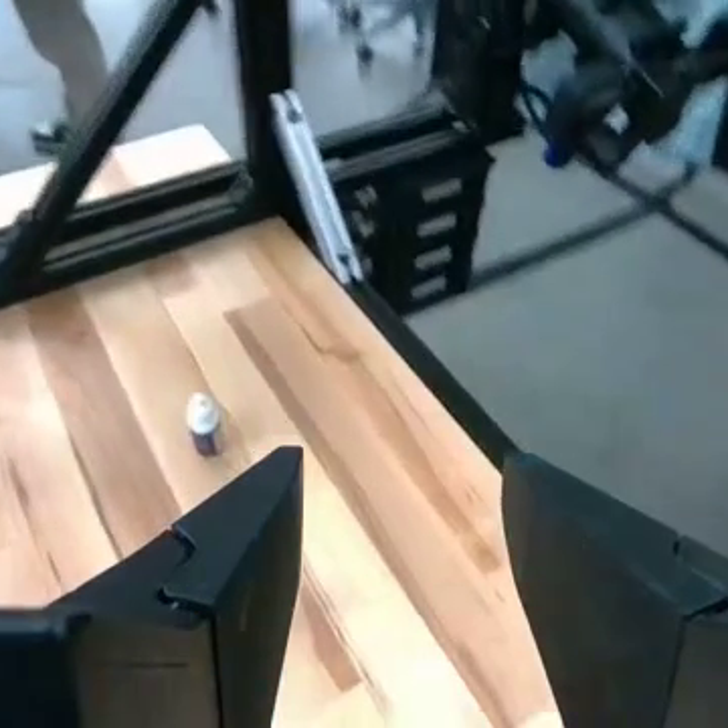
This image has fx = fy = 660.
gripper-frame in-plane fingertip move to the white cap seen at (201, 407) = 10.4 centimetres to the left, 9.8 centimetres down.
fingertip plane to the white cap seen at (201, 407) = 26.1 centimetres.
